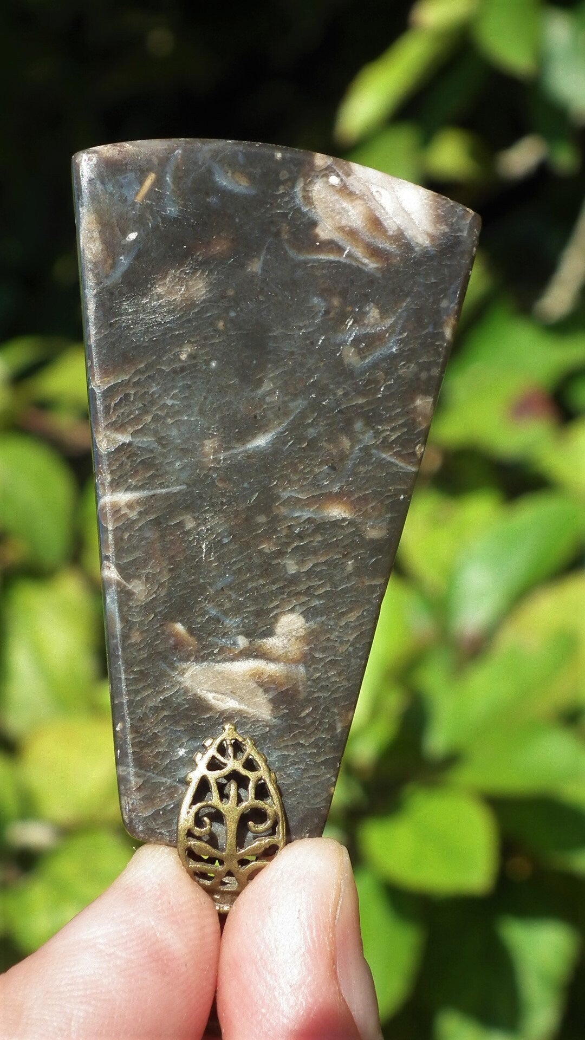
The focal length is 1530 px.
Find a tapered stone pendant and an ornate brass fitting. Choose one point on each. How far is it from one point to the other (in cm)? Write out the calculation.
Tapered stone pendant: pixel (251, 463), depth ≈ 15.0 cm
Ornate brass fitting: pixel (229, 818), depth ≈ 14.8 cm
Difference in the image plane ≈ 3.4 cm
Depth difference = 15.0 − 14.8 = 0.2 cm
Distance = √(difference in the image plane² + depth difference²) = √(3.4² + 0.2²) = 3.4 cm
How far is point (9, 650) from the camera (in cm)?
21.4
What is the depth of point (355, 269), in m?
0.148
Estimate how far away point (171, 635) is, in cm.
15.2
